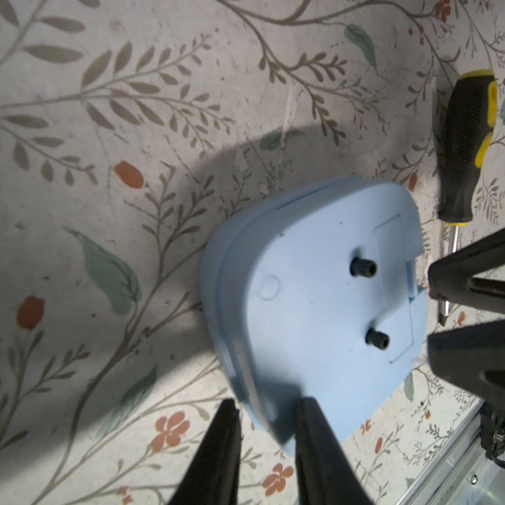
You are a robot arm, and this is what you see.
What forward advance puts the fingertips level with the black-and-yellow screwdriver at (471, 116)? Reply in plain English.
Looks like 111 mm.
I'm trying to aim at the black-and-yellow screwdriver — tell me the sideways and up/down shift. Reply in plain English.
I'd say 116 mm to the right and 80 mm up.
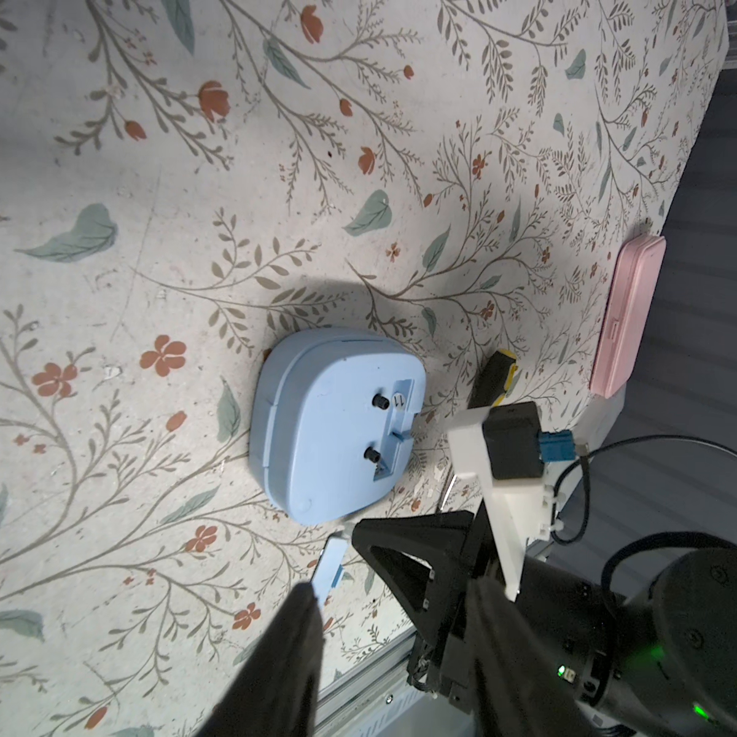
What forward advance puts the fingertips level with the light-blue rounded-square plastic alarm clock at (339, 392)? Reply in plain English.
Looks like 103 mm.
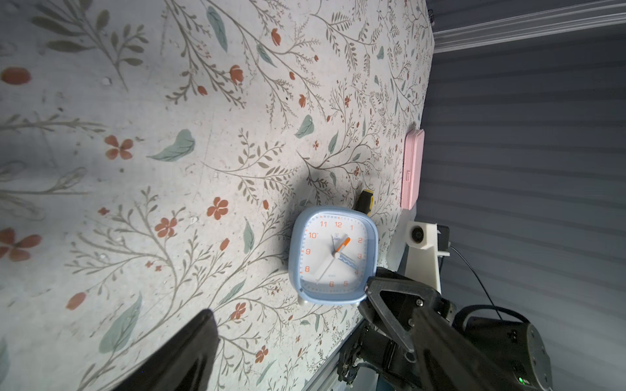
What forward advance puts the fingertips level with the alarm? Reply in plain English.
Looks like 112 mm.
